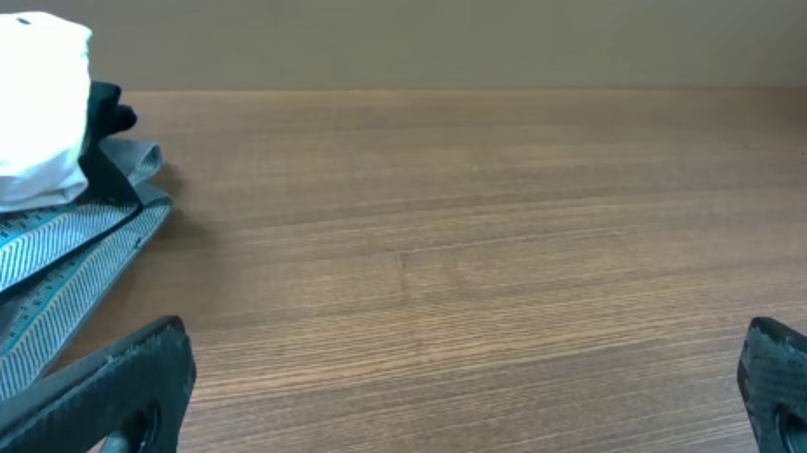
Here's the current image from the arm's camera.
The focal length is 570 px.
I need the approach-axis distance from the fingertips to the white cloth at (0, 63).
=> About 18.3cm
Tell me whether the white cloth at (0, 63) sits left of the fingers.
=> Yes
